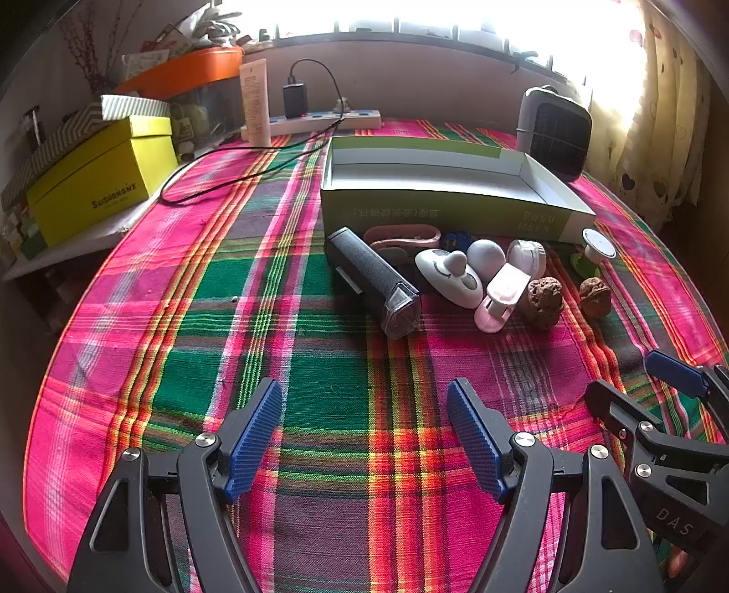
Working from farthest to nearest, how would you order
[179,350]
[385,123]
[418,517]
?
1. [385,123]
2. [179,350]
3. [418,517]

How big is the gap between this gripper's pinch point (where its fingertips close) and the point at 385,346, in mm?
21

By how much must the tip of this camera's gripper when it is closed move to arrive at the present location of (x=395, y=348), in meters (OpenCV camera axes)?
(0.015, -0.016, 0.006)

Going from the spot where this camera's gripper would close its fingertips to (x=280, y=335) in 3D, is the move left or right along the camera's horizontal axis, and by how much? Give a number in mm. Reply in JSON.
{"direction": "left", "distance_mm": 43}

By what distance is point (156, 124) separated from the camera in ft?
0.870

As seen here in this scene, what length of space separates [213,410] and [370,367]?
0.078 metres

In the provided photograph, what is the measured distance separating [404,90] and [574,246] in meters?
0.544

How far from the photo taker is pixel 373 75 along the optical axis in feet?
1.552

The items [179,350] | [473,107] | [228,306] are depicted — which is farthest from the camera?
[473,107]

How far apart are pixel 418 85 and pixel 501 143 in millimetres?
247

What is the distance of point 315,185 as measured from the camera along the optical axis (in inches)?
9.97

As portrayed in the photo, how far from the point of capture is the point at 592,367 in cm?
12.2

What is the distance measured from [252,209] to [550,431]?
27.1 cm

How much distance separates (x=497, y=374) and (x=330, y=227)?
14.3 centimetres

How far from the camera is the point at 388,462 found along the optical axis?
10.0cm

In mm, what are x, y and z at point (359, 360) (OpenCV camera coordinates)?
(-2, 24, 132)

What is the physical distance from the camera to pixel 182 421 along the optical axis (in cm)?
10.7

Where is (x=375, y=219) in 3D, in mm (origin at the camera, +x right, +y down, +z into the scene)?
(8, -63, 188)

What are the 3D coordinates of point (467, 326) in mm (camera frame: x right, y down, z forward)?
(56, 9, 144)

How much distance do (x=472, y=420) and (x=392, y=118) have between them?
606 mm

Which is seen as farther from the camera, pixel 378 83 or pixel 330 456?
pixel 378 83

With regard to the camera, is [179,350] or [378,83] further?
[378,83]

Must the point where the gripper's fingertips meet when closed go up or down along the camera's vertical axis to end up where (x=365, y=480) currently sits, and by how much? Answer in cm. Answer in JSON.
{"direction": "down", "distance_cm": 3.2}

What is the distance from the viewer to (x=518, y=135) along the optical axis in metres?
0.296

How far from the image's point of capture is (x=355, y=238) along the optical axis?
152 millimetres

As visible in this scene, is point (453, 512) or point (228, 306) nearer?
point (453, 512)

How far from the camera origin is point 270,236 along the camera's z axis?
0.199 m
